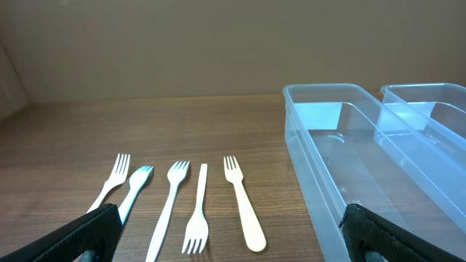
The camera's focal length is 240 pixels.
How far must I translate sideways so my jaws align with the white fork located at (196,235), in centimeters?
4.2 centimeters to the left to line up with the white fork located at (196,235).
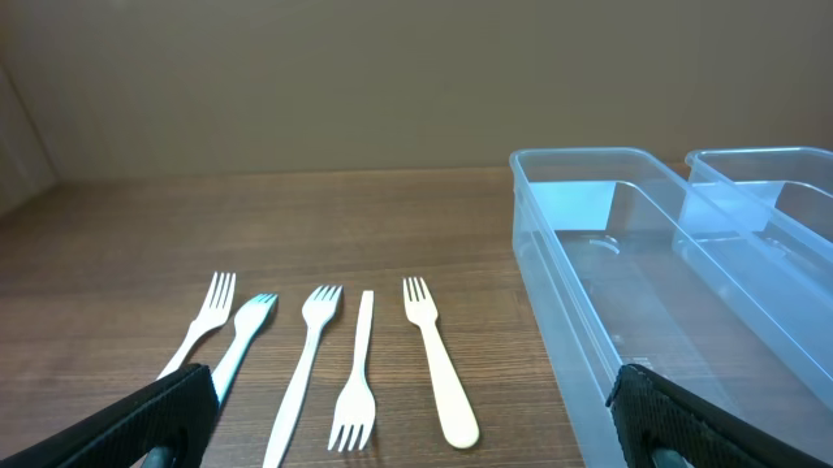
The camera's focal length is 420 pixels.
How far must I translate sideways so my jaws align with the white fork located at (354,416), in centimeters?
4.1 centimeters to the left to line up with the white fork located at (354,416).
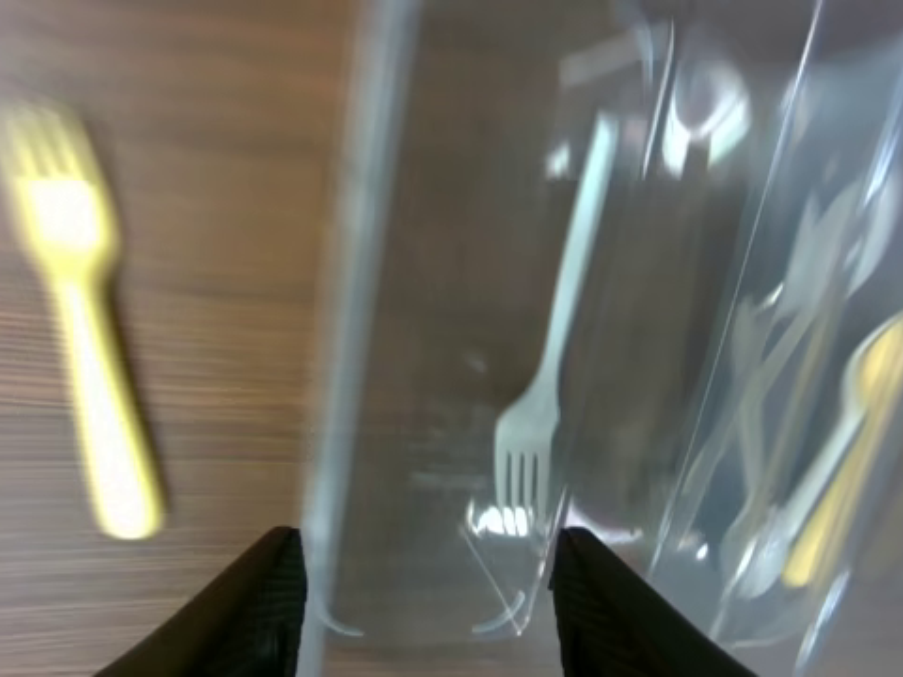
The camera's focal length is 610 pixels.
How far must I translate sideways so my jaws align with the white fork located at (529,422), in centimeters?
4.0 centimeters to the right to line up with the white fork located at (529,422).
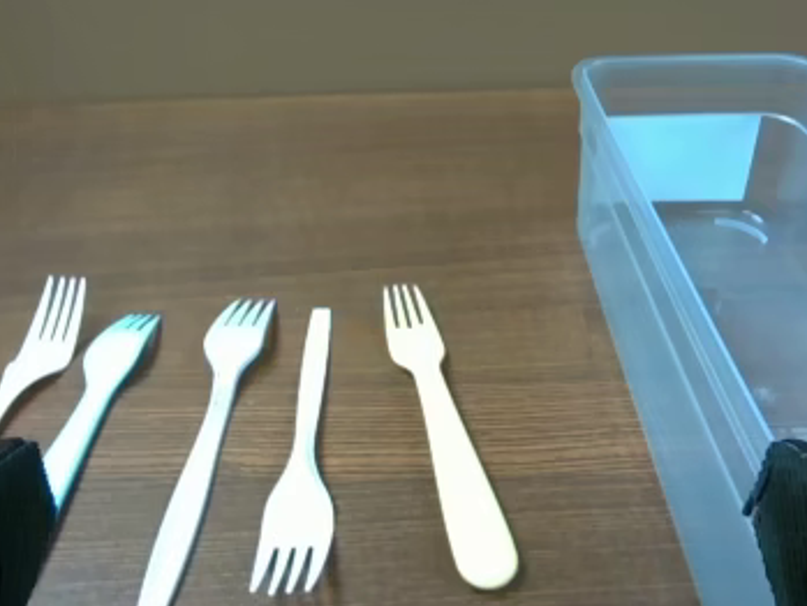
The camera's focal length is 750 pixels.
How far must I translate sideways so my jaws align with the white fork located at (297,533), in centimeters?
4.1 centimeters to the left to line up with the white fork located at (297,533).
